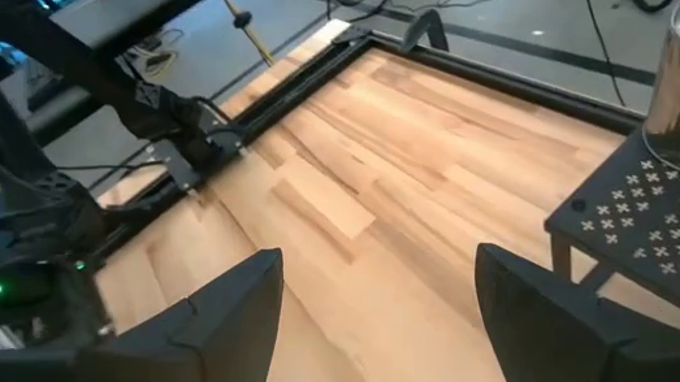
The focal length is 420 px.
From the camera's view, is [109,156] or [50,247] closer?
[50,247]

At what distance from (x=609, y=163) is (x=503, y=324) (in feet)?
0.86

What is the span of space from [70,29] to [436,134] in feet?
3.74

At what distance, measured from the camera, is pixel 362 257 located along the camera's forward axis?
49.2 centimetres

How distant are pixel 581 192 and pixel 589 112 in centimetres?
25.1

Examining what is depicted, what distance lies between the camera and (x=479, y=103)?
0.58 meters

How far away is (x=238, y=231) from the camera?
60.2 centimetres

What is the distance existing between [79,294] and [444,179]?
16.26 inches

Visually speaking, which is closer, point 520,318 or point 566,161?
point 520,318

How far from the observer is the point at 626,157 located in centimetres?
29.3

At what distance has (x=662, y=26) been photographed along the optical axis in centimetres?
170.5

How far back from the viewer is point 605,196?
280 mm

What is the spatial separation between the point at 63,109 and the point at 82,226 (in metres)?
0.79

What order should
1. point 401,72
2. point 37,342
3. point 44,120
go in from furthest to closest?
point 44,120 → point 401,72 → point 37,342

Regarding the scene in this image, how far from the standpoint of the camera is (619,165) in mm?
291

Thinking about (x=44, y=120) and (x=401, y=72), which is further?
(x=44, y=120)

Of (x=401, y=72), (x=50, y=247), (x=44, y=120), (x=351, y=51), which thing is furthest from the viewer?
(x=44, y=120)

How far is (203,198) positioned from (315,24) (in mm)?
2562

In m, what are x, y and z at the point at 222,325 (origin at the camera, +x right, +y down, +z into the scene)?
(-0.018, 0.021, 0.066)

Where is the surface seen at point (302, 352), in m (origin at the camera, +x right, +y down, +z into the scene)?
(-0.040, 0.170, 0.444)

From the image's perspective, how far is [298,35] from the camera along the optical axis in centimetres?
293.2

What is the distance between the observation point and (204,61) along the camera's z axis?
3163 mm

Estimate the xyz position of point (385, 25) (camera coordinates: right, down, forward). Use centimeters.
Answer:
(28.2, -102.7, 260.5)
